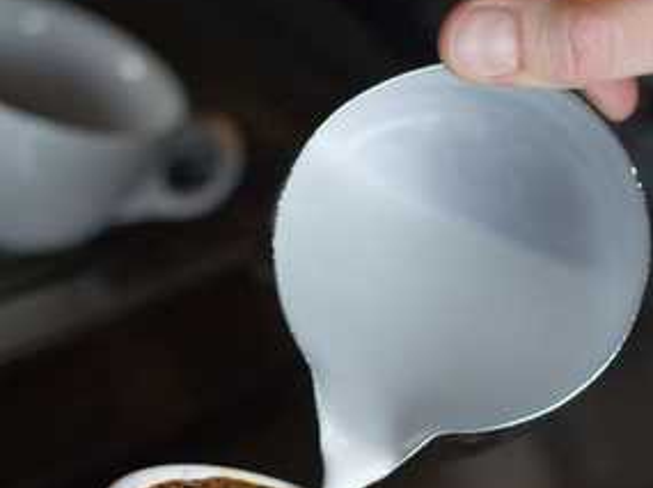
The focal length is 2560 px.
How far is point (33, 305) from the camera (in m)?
0.78
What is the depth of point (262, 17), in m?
1.02
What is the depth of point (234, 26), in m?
1.00
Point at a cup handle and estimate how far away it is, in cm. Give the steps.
Pixel: (191, 172)
Edges: (122, 223), (237, 131)
Size in the image = √((237 − 122)² + (223 − 131)²) = 147 px
Physical size ≈ 4.9 cm
Distance = focal length × physical size ÷ size in the image = 2560 × 4.9 ÷ 147 = 85.3 cm
